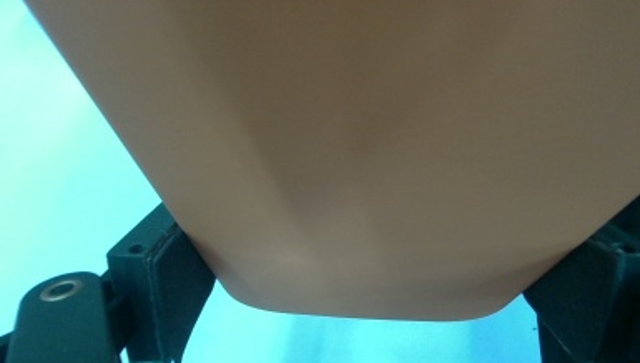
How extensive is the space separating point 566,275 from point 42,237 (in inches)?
9.08

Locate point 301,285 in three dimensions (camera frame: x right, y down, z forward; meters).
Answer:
(-0.004, 0.025, 0.088)

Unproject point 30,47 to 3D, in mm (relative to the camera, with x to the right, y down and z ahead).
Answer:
(-212, -98, 263)

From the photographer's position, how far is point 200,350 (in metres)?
0.163

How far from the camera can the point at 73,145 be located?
220 mm

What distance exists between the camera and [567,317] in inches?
2.75

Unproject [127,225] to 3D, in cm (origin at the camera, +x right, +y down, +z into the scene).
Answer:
(-10.4, 2.4, 19.3)

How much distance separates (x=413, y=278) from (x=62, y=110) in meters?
0.251

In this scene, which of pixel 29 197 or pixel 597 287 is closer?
pixel 597 287

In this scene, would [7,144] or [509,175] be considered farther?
[7,144]

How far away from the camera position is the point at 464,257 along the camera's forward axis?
0.072m

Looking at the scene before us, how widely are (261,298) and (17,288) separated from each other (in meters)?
0.158

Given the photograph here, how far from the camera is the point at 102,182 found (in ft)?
0.678

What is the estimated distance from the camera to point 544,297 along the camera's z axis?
76mm

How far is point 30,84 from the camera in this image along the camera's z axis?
9.65 inches

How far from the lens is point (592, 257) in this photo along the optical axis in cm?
6.3

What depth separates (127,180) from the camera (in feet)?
0.679

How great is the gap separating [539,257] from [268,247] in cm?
5.4

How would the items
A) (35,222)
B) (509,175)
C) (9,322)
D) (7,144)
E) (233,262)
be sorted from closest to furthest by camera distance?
(509,175) → (233,262) → (9,322) → (35,222) → (7,144)

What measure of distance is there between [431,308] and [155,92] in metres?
0.080

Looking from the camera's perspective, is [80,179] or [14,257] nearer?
[14,257]

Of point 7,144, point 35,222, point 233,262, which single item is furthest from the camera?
point 7,144

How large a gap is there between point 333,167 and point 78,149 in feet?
0.727
